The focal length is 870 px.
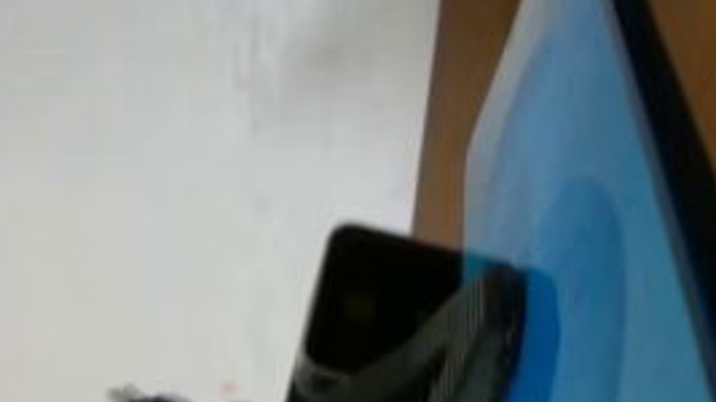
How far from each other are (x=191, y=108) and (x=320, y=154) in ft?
0.376

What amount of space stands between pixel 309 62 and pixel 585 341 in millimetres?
480

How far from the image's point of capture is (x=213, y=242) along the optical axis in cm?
62.8

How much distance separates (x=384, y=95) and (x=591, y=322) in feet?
1.733

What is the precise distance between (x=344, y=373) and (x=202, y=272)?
437 millimetres

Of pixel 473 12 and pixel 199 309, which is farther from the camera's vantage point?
pixel 199 309

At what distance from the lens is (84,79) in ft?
1.654

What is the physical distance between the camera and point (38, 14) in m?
0.468

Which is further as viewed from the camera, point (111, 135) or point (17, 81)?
point (111, 135)

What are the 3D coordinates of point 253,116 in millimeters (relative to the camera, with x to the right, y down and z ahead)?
(-67, -56, 579)

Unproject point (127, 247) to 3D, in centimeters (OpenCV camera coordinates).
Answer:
(-14.9, 3.0, 59.5)

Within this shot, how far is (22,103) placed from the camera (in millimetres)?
496

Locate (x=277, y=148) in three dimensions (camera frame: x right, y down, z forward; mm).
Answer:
(-53, -37, 607)

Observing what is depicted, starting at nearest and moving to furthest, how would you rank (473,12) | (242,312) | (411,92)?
(473,12)
(411,92)
(242,312)

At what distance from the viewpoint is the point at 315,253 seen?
691mm

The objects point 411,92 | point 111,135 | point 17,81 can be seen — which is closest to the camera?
point 17,81

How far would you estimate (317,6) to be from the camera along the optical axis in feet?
1.818

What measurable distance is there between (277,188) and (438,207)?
137 millimetres

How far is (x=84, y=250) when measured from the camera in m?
0.581

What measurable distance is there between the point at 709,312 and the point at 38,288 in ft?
1.814

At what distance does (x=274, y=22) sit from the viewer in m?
0.544

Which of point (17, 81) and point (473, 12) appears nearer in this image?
point (17, 81)

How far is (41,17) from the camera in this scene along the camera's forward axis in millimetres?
470
